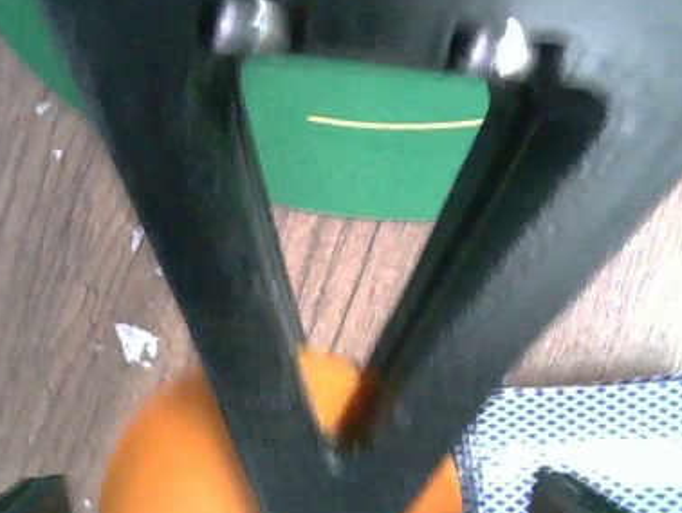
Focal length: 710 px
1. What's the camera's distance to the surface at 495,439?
The camera is 23.3 centimeters from the surface at 495,439.
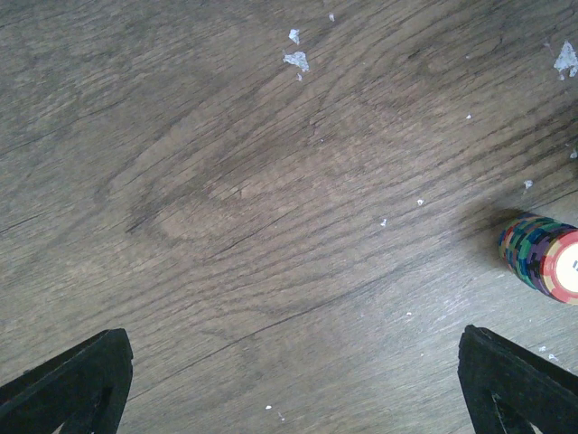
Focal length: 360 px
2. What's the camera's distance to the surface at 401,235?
The camera is 22.5 centimeters from the surface at 401,235.
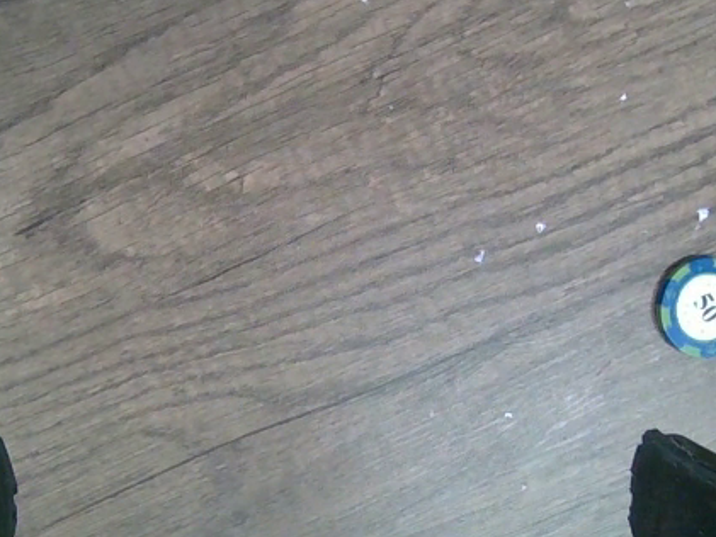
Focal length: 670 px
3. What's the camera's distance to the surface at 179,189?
The camera is 22.9 centimeters from the surface at 179,189.
